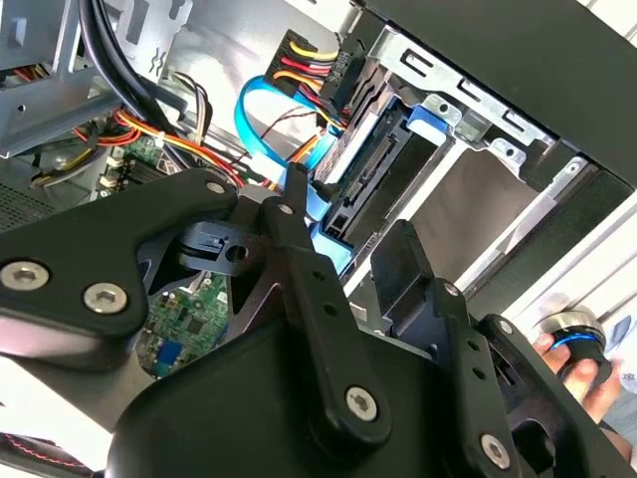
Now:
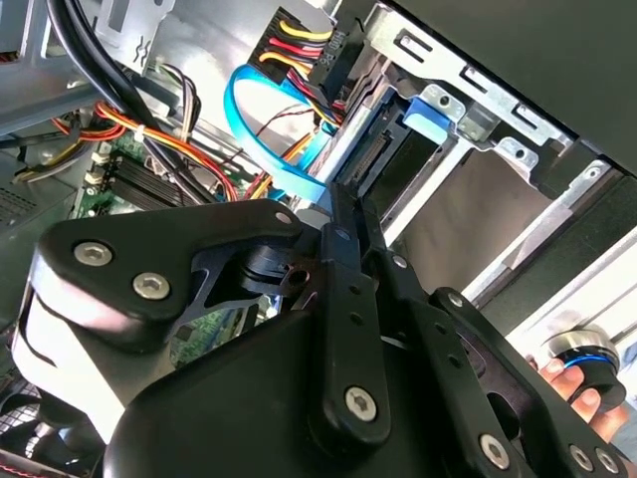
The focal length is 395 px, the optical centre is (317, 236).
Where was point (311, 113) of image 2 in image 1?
[313, 114]
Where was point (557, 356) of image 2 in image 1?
[548, 334]
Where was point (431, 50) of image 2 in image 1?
[432, 66]
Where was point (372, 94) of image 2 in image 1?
[377, 100]
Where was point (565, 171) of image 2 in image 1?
[549, 167]
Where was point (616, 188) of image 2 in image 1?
[593, 181]
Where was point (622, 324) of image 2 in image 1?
[607, 304]
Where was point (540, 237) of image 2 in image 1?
[529, 225]
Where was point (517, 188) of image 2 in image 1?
[508, 182]
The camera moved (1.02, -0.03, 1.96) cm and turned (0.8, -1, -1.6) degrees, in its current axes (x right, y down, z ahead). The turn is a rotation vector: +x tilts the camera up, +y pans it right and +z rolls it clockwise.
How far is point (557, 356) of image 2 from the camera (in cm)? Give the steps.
Match in image 1: (548, 334)
Lens distortion: small
Corrected for the turn = (548, 334) rotated by (-0.8, 1, 1.6) degrees = (555, 348)
Disparity in y = 348 − 356 = -8 px, too small to triangulate
Depth by eye ≈ 37.7 cm
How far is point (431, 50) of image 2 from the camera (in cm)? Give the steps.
Match in image 1: (432, 66)
Lens distortion: small
Corrected for the turn = (432, 66) rotated by (-0.8, 1, 1.6) degrees = (443, 75)
Disparity in y = 75 − 50 = 25 px
Pixels from centre = 75 − 236 = -161 px
Depth = (focal length × move down − pixels from centre × move ahead) ÷ disparity = (395 × (-0.03) − (-161) × 1.96) ÷ 25 = (-11.85 − (-315.56)) ÷ 25 = 303.71 ÷ 25 = 12.1 cm
